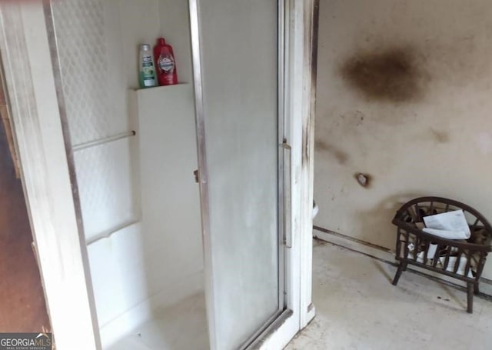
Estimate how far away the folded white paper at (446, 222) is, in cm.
216.8
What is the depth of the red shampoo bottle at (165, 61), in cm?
195.2
